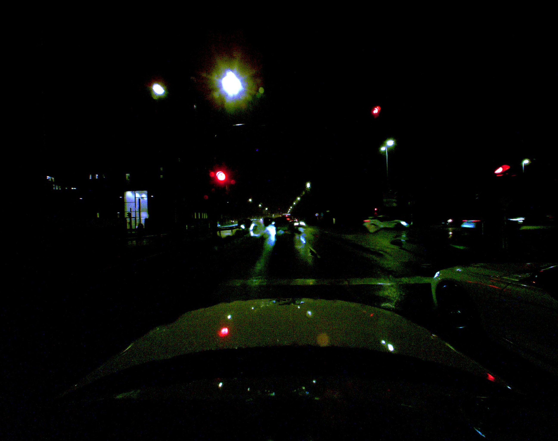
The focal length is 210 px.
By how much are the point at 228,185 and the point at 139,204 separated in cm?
2615

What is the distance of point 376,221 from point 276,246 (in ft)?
51.6

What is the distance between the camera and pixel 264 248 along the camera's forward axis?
37.1 ft

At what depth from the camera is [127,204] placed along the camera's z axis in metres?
27.8

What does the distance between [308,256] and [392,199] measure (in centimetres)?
2138

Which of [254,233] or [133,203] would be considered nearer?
[254,233]

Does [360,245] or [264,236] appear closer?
[360,245]

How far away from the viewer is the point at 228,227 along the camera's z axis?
18.2 metres

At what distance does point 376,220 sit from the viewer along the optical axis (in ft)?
76.1

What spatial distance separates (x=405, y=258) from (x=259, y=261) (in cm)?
540

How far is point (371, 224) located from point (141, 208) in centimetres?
2984

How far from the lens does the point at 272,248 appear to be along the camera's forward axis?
10975 mm

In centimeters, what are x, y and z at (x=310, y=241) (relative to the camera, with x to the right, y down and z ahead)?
(183, 149, 1395)

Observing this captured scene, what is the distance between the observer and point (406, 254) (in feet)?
28.1

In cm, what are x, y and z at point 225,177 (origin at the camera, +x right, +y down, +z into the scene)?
(-241, -175, 878)

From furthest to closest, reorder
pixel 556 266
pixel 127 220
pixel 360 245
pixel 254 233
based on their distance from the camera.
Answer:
1. pixel 127 220
2. pixel 254 233
3. pixel 360 245
4. pixel 556 266

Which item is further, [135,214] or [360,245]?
[135,214]

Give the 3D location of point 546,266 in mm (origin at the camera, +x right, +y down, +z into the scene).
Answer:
(2497, 443, 1976)

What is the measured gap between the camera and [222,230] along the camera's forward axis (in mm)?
17685

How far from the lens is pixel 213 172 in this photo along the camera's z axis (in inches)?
346

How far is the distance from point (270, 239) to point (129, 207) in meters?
23.2

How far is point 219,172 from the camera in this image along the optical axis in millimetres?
8828

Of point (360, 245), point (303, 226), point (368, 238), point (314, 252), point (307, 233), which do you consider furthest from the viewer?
point (303, 226)
